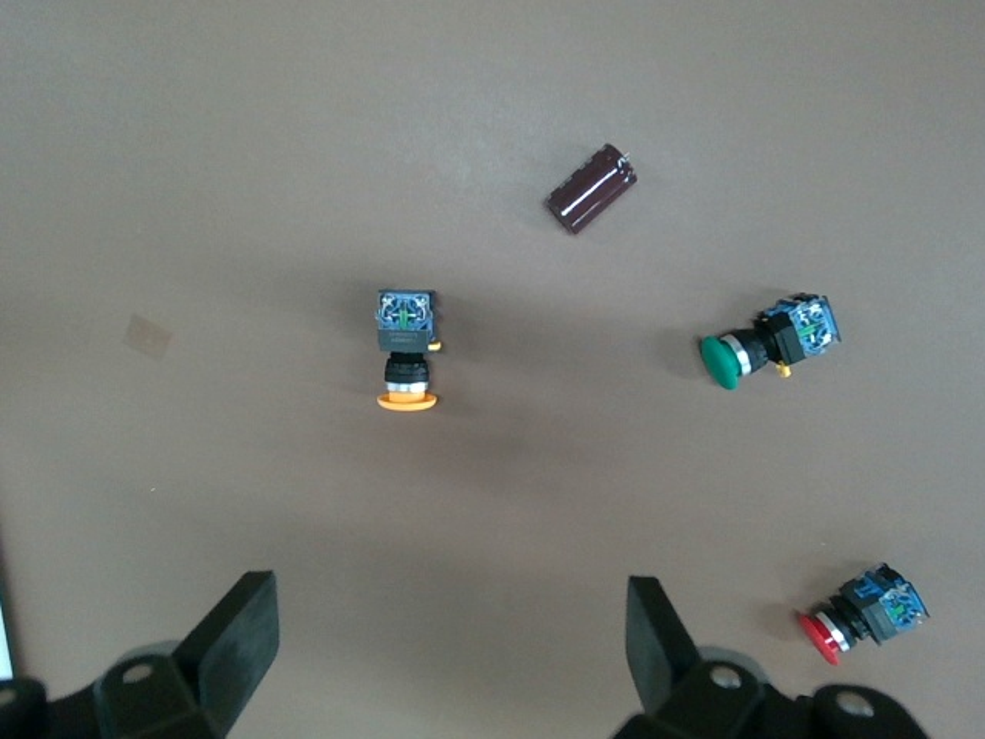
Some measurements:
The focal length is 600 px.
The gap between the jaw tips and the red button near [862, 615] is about 15.5 in.
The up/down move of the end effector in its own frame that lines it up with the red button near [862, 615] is 5.7 in down.
